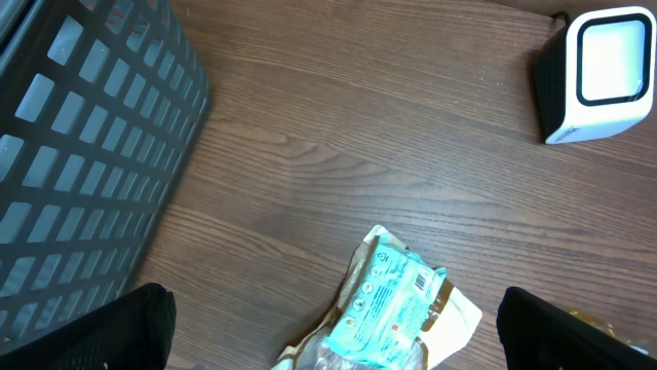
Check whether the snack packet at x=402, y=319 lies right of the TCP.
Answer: yes
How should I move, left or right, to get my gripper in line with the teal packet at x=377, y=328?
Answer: right
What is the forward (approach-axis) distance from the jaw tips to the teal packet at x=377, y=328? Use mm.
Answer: 164 mm
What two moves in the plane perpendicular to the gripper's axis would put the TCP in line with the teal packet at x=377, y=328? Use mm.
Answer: right 48 mm / down 200 mm
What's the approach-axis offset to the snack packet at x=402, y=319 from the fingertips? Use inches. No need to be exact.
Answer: 7 in
